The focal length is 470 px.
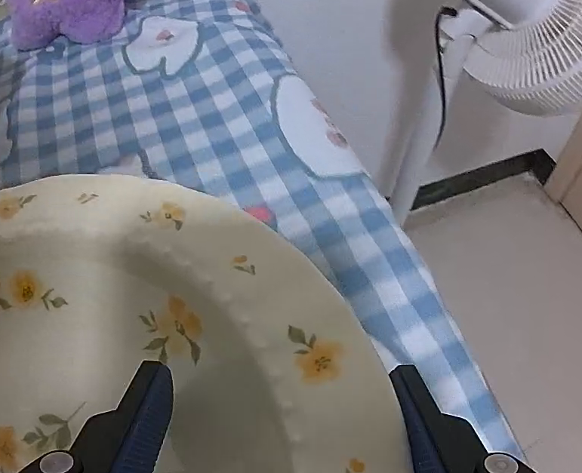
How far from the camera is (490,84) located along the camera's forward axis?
0.50 meters

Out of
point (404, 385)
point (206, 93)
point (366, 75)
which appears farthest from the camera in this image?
point (366, 75)

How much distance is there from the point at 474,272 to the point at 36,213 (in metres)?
1.06

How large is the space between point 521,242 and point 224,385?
3.801ft

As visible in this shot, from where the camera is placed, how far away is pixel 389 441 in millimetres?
92

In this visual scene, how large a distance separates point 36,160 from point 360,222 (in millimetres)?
220

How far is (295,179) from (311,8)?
0.41 meters

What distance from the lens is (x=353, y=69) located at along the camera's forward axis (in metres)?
0.69

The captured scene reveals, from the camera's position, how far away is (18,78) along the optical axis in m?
0.34

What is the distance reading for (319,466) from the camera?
0.09m

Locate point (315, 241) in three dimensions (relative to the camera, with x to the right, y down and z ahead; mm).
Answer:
(13, 2, 244)

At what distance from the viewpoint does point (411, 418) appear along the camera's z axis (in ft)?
0.30

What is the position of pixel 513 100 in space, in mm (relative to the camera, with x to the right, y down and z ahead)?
(262, -161, 487)

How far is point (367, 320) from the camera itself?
219mm

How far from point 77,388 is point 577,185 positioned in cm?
126.7

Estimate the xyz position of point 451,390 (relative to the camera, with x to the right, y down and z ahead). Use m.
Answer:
(0.074, 0.070, 0.198)

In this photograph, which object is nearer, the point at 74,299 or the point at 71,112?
the point at 74,299

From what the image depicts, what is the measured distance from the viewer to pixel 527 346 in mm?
945

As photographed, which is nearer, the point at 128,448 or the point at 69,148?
the point at 128,448

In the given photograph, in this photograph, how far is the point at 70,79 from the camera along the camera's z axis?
1.094 feet

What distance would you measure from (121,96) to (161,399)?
0.28 meters

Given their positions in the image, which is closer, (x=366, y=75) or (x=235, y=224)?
(x=235, y=224)

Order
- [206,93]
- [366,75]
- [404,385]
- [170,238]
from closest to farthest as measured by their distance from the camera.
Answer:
[404,385] < [170,238] < [206,93] < [366,75]
